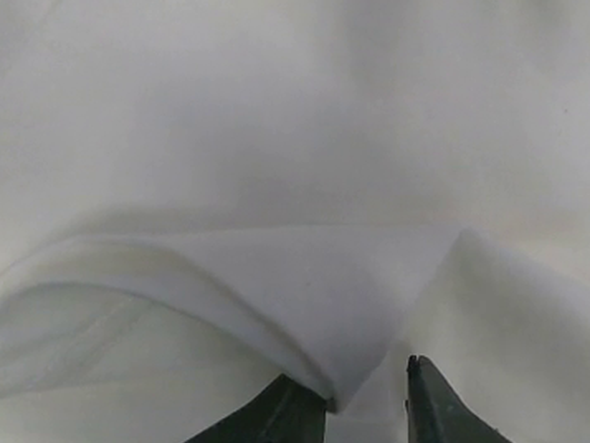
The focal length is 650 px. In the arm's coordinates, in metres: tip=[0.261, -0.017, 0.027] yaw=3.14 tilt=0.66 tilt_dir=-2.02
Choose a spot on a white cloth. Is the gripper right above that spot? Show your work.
White cloth: at (443, 108)
Spot straight below the gripper: (360, 361)
Gap right in the image ~ 0.022 m
Gap up in the image ~ 0.058 m
Image right, in the arm's axes = (cos(yaw), sin(yaw)) = (cos(3.14), sin(3.14)) = (-1.000, 0.002)
Image up, in the arm's axes = (-sin(yaw), cos(yaw)) = (-0.002, -1.000)
Move = gap right * image right + gap up * image up = 0.022 * (-1.000, 0.002) + 0.058 * (-0.002, -1.000) = (-0.022, -0.058) m
Goal = tip + move = (0.261, -0.017) + (-0.022, -0.058) = (0.239, -0.075) m
Distance to move = sqrt((-0.022)**2 + (-0.058)**2) = 0.062 m
Lined up (within 0.02 m)? 0.062 >= 0.02, so no
